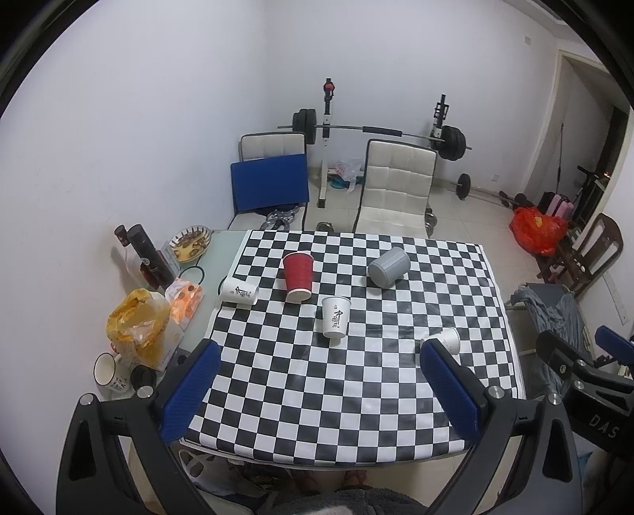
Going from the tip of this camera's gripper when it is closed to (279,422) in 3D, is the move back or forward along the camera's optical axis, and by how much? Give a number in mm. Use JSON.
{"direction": "forward", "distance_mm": 334}

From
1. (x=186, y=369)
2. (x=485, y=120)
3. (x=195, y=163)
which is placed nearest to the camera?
(x=186, y=369)

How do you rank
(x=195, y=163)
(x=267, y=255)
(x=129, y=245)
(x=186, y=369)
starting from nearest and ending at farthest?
(x=186, y=369) → (x=129, y=245) → (x=267, y=255) → (x=195, y=163)

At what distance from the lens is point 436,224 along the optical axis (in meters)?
2.03

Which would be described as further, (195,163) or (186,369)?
(195,163)

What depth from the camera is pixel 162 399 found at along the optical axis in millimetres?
68

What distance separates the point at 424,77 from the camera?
1.56m

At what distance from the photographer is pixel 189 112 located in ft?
2.48

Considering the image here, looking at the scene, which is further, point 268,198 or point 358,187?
point 358,187

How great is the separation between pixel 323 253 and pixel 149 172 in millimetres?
670

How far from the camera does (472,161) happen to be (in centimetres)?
215.2

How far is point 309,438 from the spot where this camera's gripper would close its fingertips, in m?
0.46

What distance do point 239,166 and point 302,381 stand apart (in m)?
1.22

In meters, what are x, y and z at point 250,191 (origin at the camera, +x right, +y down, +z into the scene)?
(-0.406, -0.465, 1.371)

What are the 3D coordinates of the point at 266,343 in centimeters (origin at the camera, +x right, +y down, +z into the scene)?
(-13.4, 19.0, 59.7)

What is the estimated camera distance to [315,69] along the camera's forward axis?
1628 millimetres

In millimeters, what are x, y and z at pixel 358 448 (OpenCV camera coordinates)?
(87, 394, 424)

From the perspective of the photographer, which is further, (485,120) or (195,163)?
(485,120)

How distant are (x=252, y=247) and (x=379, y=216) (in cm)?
86.9

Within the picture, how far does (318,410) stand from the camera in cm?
48.6

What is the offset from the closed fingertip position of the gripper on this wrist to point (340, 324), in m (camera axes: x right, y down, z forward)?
(0.054, 0.097, 0.440)

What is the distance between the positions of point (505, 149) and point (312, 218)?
240.2 cm

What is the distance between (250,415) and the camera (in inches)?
18.59

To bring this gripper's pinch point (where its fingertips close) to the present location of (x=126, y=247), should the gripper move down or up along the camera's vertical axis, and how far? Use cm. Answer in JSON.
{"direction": "up", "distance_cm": 9.5}

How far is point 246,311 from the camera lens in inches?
25.79

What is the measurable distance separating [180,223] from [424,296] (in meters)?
0.95

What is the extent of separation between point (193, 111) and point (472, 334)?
1.32 meters
